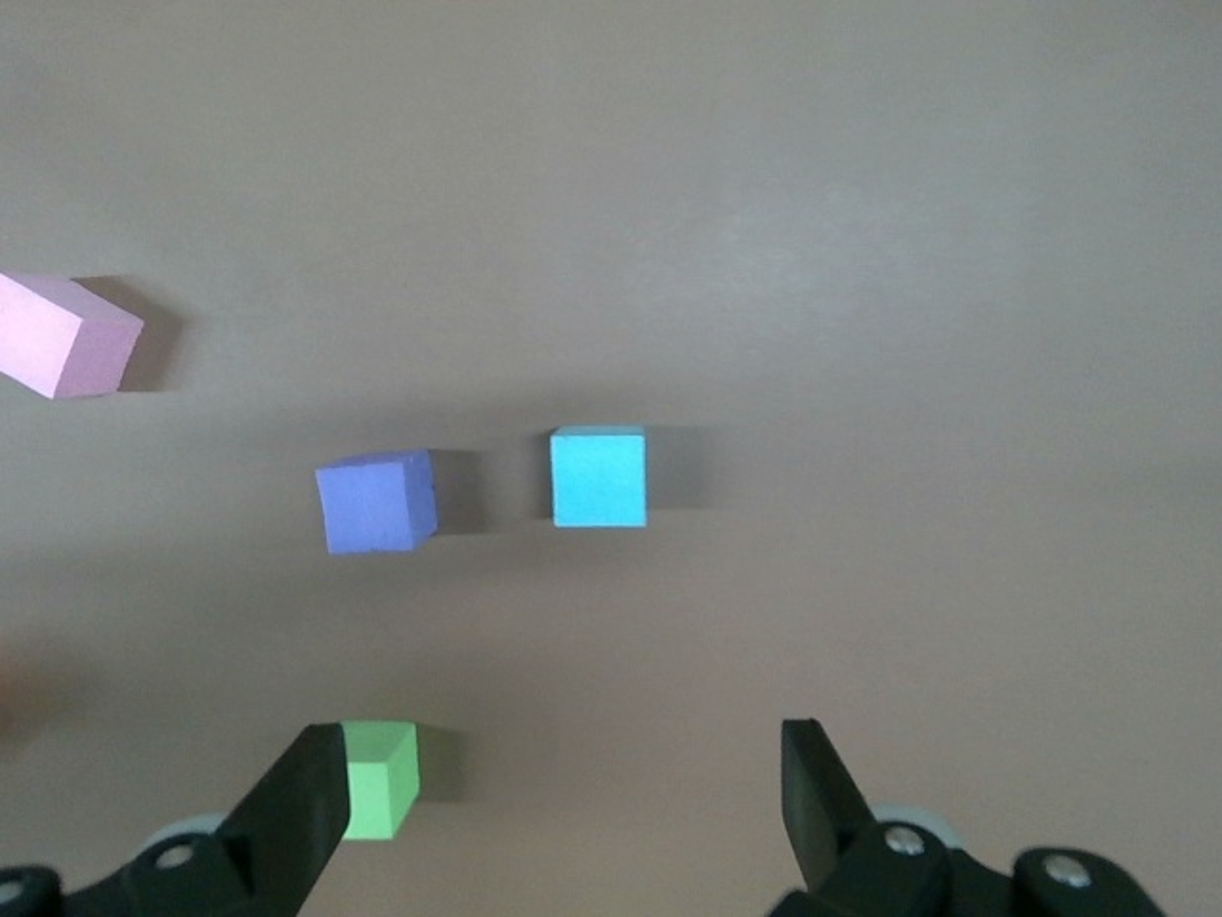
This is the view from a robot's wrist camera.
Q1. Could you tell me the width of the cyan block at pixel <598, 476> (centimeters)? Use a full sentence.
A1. The estimated width of the cyan block at pixel <598, 476> is 6.1 centimeters.

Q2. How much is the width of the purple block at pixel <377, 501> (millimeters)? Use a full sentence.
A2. The real width of the purple block at pixel <377, 501> is roughly 78 millimeters.

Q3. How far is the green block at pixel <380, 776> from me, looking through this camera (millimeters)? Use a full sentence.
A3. Relative to the camera, the green block at pixel <380, 776> sits at a depth of 512 millimeters.

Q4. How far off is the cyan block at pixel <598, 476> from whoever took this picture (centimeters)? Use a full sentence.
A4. In this image, the depth of the cyan block at pixel <598, 476> is roughly 47.1 centimeters.

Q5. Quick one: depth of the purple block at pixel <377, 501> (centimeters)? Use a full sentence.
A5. The range from the camera to the purple block at pixel <377, 501> is 47.9 centimeters.

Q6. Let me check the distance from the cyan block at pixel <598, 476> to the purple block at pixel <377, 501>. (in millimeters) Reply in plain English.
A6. Straight-line distance, the cyan block at pixel <598, 476> to the purple block at pixel <377, 501>: 145 millimeters.

